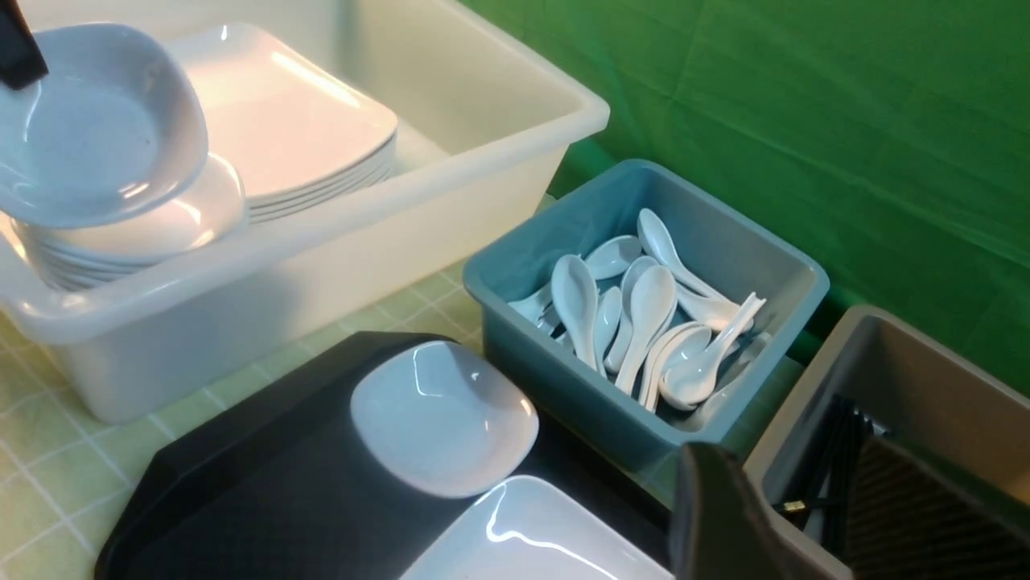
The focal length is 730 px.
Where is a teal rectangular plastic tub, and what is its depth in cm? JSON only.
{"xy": [735, 254], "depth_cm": 66.8}
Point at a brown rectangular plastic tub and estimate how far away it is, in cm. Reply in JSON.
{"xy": [917, 387], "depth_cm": 59.9}
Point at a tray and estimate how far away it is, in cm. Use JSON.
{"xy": [266, 500], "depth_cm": 47.2}
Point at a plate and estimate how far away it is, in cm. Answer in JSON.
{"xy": [527, 534], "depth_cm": 48.4}
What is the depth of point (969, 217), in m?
0.575
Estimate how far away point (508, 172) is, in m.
0.592
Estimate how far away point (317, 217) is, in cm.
46.5
